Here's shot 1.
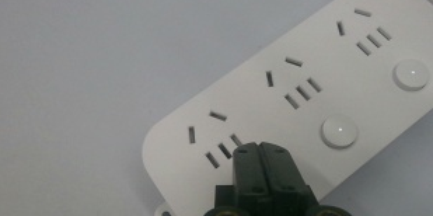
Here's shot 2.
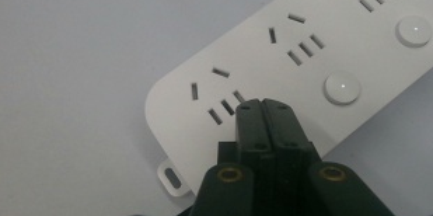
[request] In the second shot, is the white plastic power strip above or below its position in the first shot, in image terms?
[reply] above
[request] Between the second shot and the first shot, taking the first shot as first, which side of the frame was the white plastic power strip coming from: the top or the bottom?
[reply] the bottom
